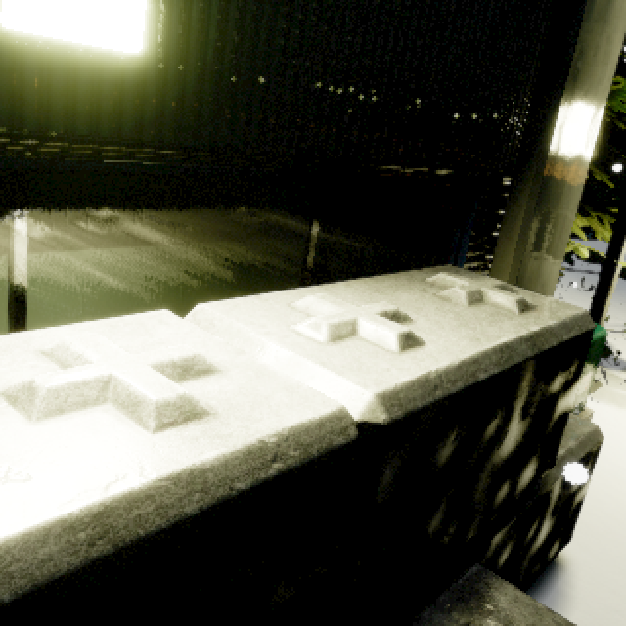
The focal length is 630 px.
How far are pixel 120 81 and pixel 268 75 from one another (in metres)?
0.68

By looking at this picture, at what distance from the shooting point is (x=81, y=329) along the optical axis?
6.67 feet

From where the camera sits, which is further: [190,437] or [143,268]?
[143,268]

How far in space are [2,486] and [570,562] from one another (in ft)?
14.4

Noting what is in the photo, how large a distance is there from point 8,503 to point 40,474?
10 cm

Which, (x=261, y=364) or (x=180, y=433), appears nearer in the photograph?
(x=180, y=433)

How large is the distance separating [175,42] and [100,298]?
40.3 inches

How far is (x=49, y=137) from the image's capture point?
2101 millimetres

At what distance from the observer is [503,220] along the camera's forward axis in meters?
4.68

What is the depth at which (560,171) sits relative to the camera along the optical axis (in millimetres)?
4681

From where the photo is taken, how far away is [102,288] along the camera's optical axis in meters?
2.57

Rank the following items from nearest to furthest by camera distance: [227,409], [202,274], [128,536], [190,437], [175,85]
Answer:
[128,536] → [190,437] → [227,409] → [175,85] → [202,274]

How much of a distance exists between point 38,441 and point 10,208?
110cm

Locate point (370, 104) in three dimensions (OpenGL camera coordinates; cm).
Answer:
(30, 107, -317)

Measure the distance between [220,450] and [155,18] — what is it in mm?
1571

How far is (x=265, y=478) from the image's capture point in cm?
151

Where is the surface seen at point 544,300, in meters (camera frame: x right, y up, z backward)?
(1.25, 0.07, -3.27)

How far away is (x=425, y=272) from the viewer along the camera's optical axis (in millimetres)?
3451

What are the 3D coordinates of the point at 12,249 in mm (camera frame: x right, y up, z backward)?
(-1024, 222, -2246)

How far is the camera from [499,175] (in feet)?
14.5

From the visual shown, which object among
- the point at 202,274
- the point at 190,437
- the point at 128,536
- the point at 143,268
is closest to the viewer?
the point at 128,536

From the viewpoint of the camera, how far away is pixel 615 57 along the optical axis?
15.6 feet
